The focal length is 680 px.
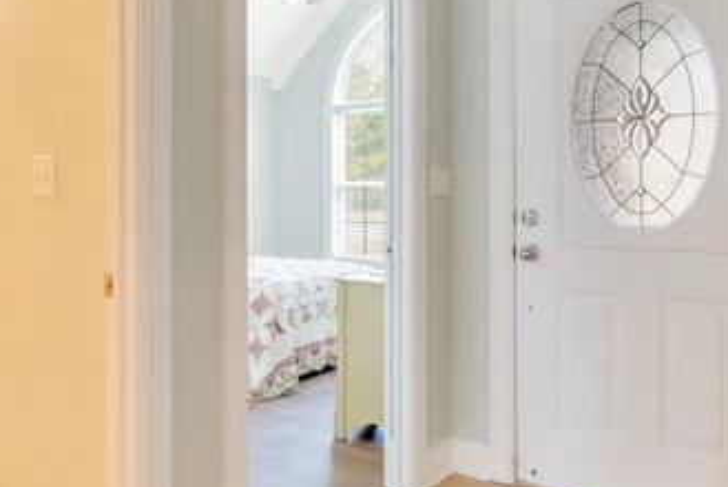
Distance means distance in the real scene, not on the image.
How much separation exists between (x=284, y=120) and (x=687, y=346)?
15.7 feet

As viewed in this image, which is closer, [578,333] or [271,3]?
[578,333]

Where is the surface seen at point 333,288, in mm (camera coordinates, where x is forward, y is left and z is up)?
(4535, 221, -296)

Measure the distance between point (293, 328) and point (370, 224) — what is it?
2.14 meters

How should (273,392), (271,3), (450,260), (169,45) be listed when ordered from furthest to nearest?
(271,3), (273,392), (450,260), (169,45)

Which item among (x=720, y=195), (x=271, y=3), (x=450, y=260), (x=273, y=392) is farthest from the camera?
(x=271, y=3)

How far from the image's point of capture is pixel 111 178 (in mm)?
1562

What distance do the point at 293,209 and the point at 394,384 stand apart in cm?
400

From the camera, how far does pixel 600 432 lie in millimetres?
2596

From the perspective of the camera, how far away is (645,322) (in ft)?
8.17

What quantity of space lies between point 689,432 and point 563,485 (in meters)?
0.52

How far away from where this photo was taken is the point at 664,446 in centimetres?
248

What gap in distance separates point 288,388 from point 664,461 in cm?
221

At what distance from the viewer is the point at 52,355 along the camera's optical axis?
1992mm

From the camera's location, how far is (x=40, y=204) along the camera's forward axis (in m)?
1.98

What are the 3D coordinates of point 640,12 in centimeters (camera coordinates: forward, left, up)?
(245, -97, 83)

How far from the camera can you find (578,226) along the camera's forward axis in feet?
8.49

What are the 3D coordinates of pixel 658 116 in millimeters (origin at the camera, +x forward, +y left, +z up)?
(2441, -1024, 451)

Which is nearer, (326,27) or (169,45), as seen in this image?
(169,45)

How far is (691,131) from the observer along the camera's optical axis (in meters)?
2.38

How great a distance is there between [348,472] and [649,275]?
144 centimetres

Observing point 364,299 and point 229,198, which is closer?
point 229,198

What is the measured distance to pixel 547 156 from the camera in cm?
263
